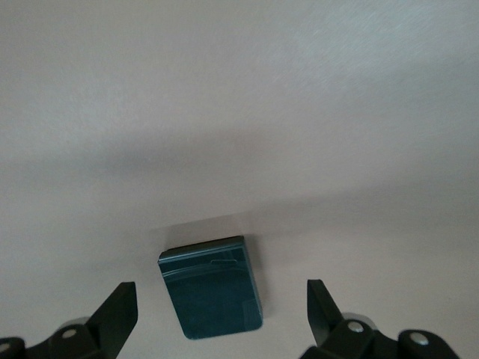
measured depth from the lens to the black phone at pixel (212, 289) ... 23 centimeters
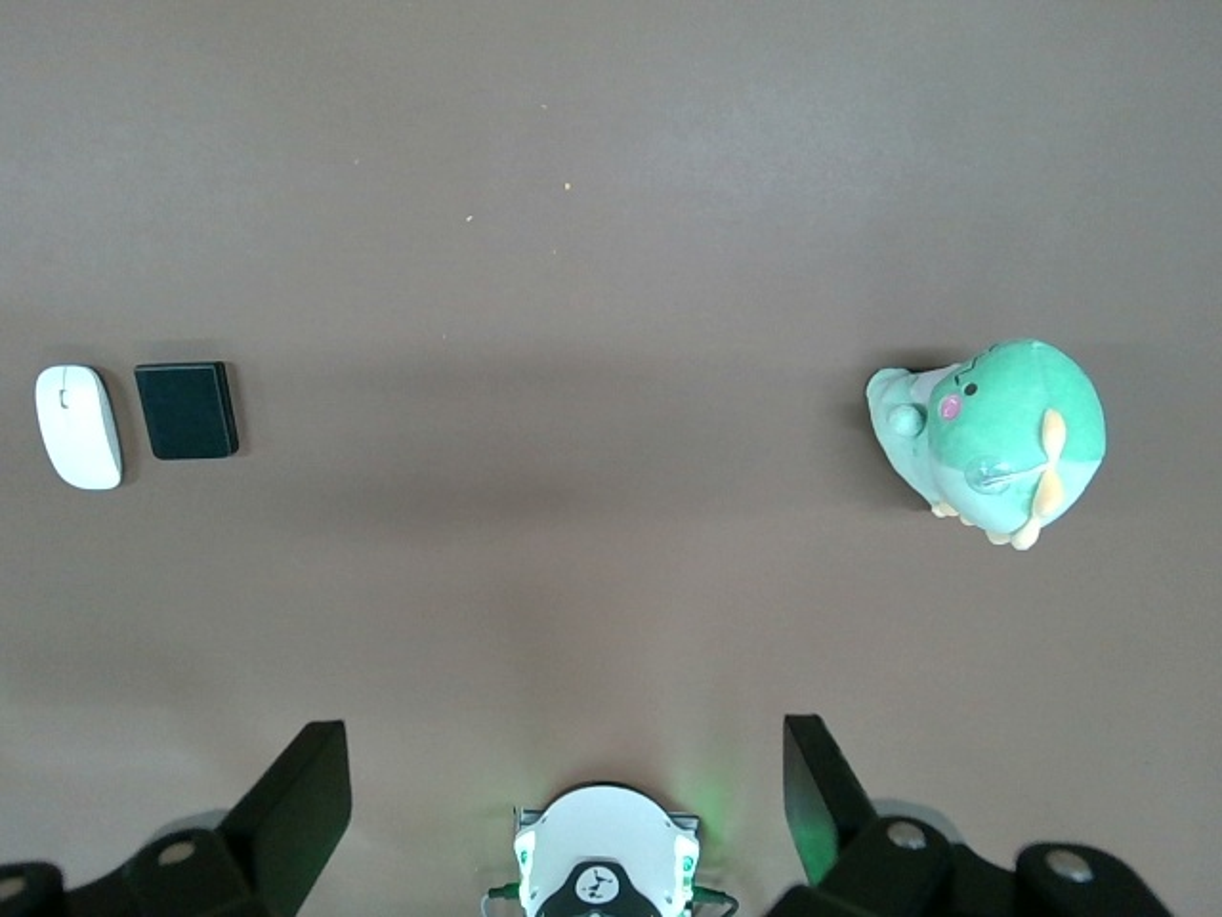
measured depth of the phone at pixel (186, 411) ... 63 centimeters
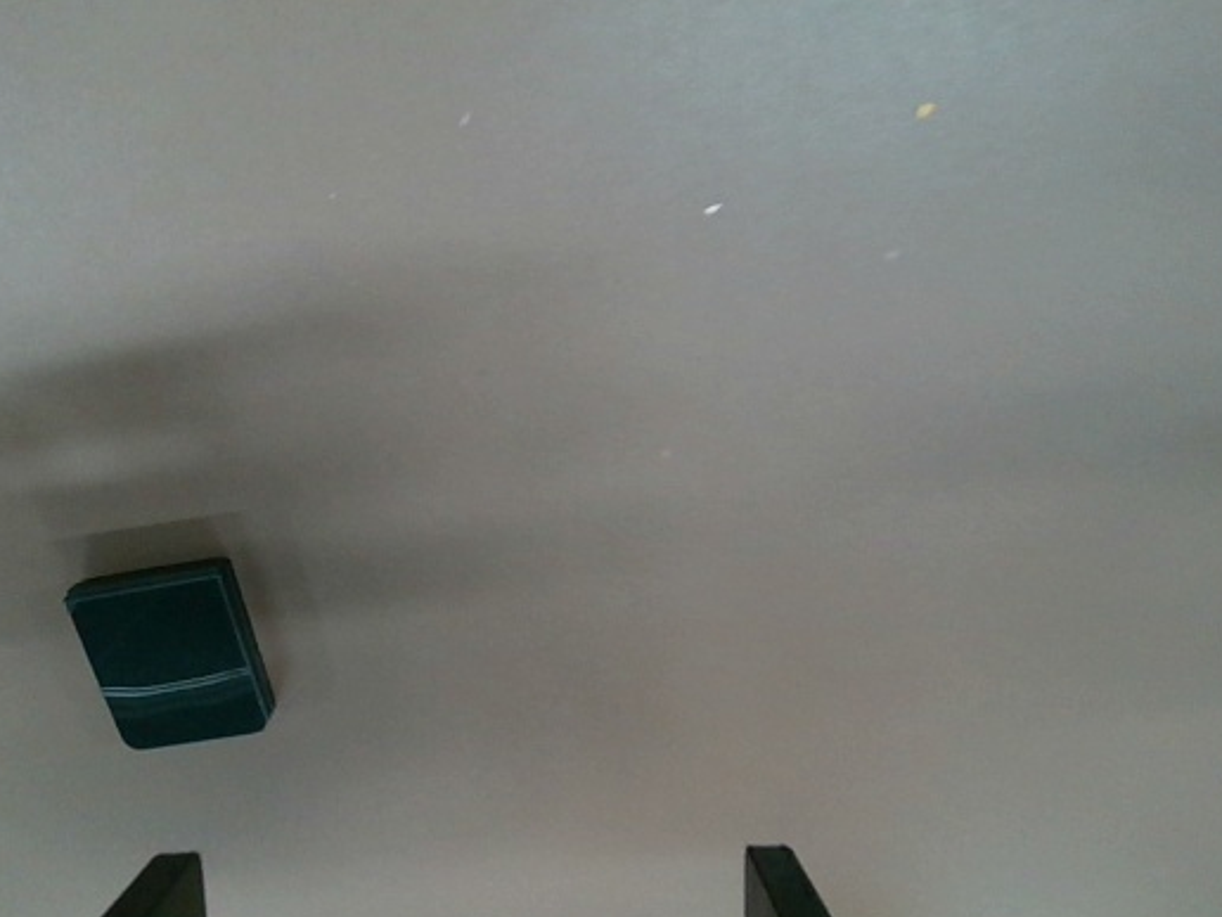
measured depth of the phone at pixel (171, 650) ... 40 centimeters
